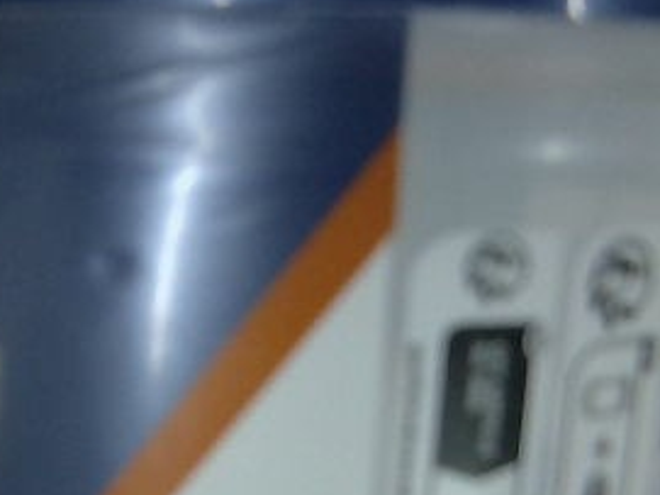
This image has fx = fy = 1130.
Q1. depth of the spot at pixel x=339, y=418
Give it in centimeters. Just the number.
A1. 7.8

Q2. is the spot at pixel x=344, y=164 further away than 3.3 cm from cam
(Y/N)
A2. Y

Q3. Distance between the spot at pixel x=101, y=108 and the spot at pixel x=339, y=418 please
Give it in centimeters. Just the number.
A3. 2.7

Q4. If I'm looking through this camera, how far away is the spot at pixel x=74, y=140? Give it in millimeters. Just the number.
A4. 77

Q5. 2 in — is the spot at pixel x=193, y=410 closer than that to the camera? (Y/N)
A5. N

